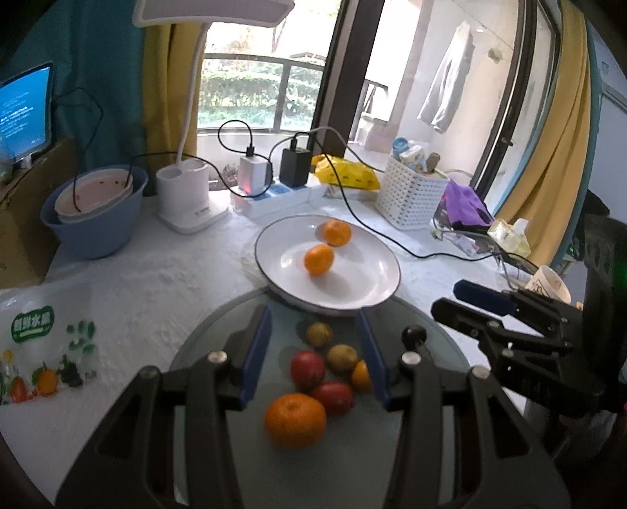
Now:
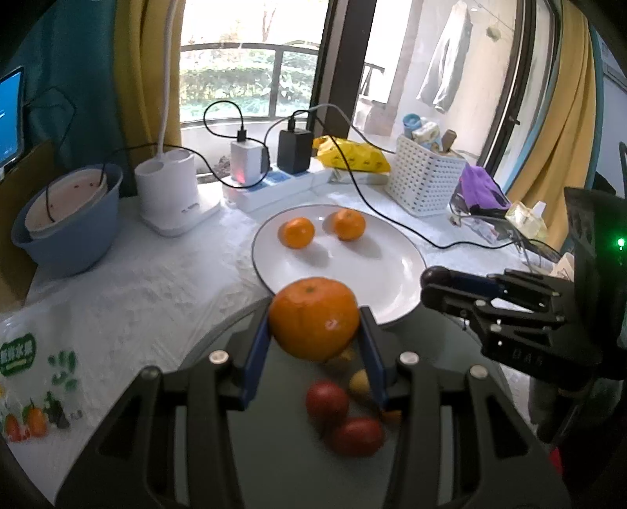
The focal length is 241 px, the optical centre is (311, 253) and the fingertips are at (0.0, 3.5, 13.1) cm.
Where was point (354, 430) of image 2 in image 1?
[328, 393]
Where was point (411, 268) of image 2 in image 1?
[386, 271]
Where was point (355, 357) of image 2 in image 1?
[333, 334]
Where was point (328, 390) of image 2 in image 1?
[308, 357]
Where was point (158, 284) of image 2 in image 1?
[173, 271]
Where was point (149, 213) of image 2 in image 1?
[166, 213]
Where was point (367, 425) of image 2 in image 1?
[339, 389]
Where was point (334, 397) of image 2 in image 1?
[313, 364]
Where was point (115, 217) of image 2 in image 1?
[138, 213]
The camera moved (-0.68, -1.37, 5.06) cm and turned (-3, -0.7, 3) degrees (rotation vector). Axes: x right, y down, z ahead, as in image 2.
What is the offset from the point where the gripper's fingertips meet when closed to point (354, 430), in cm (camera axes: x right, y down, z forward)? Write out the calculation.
Match in image 1: (328, 393)
Lens distortion: too large to triangulate
Depth ≈ 11.6 cm
Right of the camera ≈ 2.6 cm
Down from the camera ≈ 10.8 cm
Offset = (right, down, depth) − fingertips = (2.6, 10.8, 11.6) − (0.0, 3.5, 13.1) = (2.6, 7.3, -1.5) cm
Between the fingers? no
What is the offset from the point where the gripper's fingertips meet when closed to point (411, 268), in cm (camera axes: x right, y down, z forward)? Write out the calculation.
Match in image 1: (386, 271)
Lens distortion: too large to triangulate
Depth ≈ 24.3 cm
Right of the camera ≈ 10.7 cm
Down from the camera ≈ 1.6 cm
Offset = (right, down, depth) − fingertips = (10.7, 1.6, 24.3) − (0.0, 3.5, 13.1) = (10.7, -1.9, 11.2) cm
Between the fingers? no
